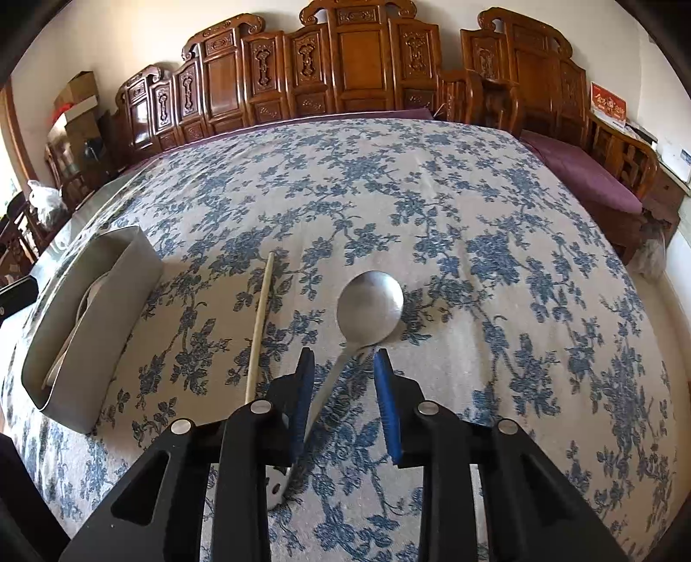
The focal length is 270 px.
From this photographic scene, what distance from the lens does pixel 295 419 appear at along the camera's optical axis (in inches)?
2.94

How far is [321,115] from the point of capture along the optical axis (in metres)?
0.972

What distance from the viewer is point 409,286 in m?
0.191

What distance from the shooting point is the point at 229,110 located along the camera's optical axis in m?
1.041

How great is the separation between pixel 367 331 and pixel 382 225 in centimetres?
11.8

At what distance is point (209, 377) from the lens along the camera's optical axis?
15.7 centimetres

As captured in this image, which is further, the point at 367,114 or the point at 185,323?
the point at 367,114

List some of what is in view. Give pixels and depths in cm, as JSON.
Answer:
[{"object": "chopstick", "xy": [259, 329], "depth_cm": 17.5}, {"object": "metal spoon", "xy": [369, 305], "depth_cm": 16.4}, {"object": "table", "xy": [389, 182], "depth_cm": 29.0}]

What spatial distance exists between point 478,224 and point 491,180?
0.384 ft

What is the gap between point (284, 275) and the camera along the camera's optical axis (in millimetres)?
211

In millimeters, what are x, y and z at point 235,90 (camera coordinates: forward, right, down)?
(969, -547, -1014)

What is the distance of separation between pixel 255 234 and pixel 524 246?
0.866 feet

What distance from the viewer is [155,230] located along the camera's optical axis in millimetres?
299

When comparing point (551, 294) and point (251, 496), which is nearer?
point (251, 496)

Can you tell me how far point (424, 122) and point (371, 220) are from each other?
402mm

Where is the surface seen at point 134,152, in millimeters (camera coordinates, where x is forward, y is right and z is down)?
(1204, -1429, -953)

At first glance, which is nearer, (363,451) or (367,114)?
(363,451)

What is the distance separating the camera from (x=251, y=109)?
1.030m
